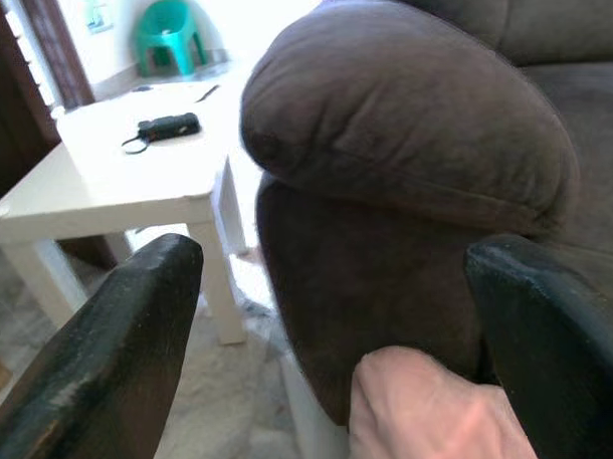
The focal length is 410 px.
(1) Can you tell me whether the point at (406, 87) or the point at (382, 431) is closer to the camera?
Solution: the point at (406, 87)
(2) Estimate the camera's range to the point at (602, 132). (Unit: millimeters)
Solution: 424 millimetres
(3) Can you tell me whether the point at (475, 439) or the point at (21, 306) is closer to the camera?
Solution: the point at (475, 439)
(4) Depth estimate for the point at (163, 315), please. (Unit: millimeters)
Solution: 73 millimetres
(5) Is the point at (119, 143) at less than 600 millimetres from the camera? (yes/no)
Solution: no
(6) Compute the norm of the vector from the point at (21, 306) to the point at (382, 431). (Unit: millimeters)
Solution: 914 millimetres
